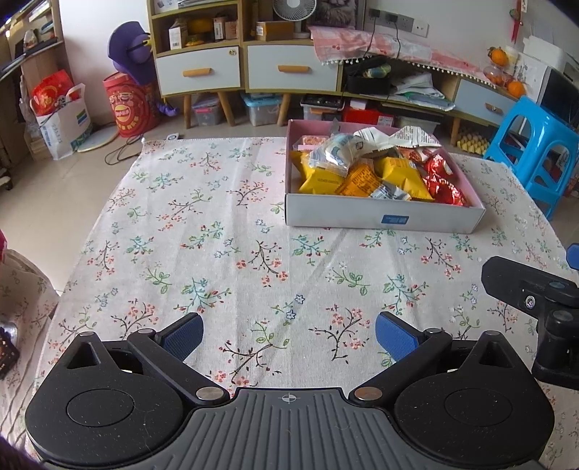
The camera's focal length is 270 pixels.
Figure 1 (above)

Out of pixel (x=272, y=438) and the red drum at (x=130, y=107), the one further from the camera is the red drum at (x=130, y=107).
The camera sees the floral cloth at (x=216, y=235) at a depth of 30 centimeters.
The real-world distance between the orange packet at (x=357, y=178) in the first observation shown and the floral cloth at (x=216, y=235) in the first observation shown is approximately 17 centimeters.
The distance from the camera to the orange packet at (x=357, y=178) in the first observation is 27 centimeters.
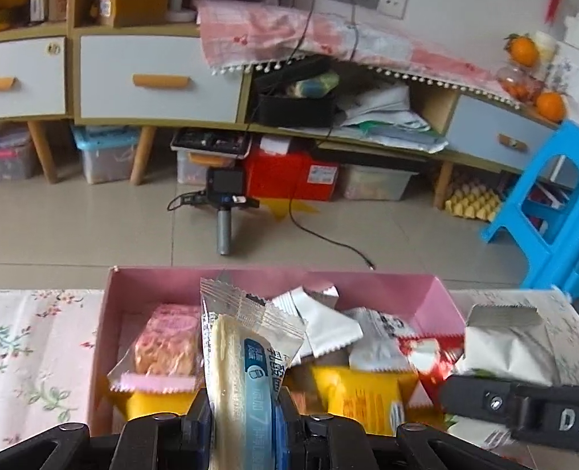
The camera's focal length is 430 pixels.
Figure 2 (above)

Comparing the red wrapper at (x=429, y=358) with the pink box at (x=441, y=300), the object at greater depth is the pink box.
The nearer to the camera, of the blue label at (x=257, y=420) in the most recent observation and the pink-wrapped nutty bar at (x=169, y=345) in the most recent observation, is the blue label.
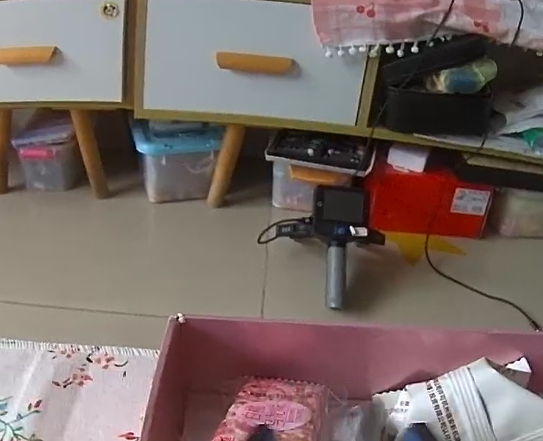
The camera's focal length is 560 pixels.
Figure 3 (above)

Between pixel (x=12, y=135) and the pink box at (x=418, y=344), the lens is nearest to the pink box at (x=418, y=344).
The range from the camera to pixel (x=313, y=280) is 89 centimeters.
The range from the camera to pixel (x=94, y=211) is 102 centimeters.
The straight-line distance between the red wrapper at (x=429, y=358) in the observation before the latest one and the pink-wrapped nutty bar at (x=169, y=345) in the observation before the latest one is 16 centimeters.
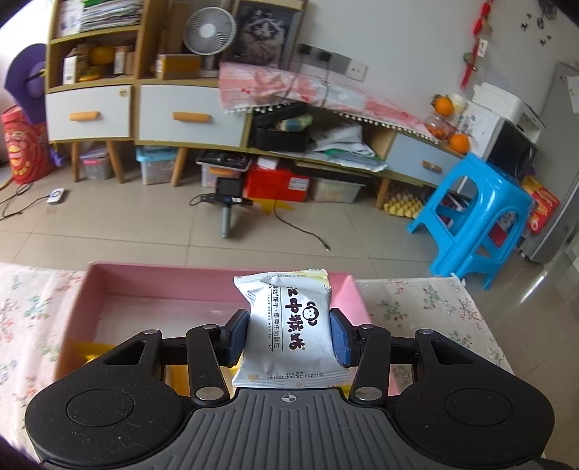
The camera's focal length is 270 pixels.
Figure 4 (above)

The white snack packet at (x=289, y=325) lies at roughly 13 centimeters from the camera.
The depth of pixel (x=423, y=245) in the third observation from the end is 110 centimeters.
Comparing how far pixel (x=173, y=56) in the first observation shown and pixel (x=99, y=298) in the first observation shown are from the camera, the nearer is pixel (x=99, y=298) in the first observation shown.
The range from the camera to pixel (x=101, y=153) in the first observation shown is 107 centimeters.
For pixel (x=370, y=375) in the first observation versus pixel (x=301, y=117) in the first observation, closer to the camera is pixel (x=370, y=375) in the first observation.
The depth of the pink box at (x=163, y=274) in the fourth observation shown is 22 centimeters.
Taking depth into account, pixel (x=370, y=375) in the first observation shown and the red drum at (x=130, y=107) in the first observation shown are 143 centimeters apart.
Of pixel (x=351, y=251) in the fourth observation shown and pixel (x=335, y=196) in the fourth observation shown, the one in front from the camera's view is pixel (x=351, y=251) in the fourth observation shown.
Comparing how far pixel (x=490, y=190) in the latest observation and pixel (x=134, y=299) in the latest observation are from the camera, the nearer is pixel (x=134, y=299) in the latest observation.
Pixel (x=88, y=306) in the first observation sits 23 centimeters from the camera.
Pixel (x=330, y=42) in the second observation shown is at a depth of 91 centimeters.
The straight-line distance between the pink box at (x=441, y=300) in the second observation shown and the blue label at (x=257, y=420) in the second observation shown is 24 centimeters.
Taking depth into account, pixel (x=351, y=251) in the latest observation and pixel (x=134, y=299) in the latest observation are 79 centimeters apart.
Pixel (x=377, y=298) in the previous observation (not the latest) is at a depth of 86 centimeters.
